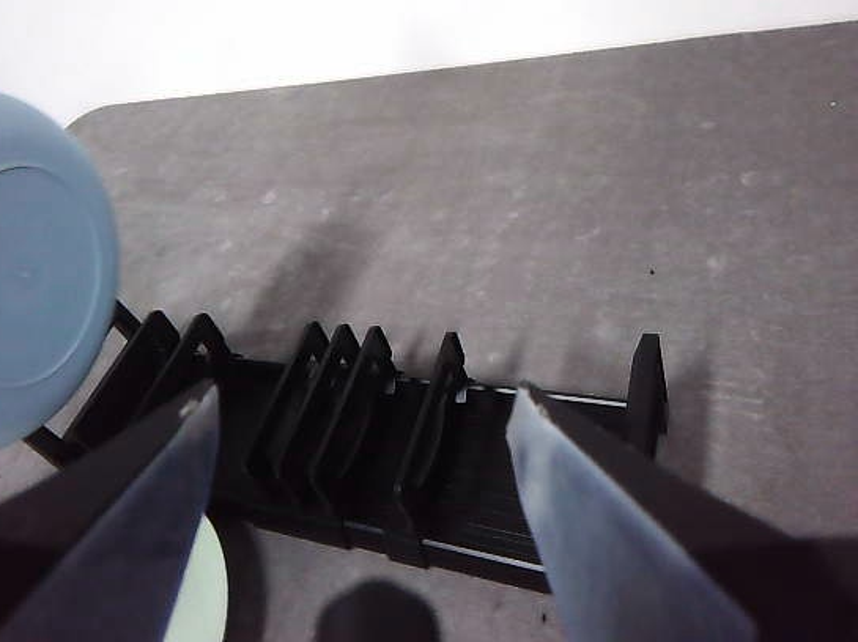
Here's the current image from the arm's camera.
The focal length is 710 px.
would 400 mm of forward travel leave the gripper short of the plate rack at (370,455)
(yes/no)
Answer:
No
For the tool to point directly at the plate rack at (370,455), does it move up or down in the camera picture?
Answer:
down
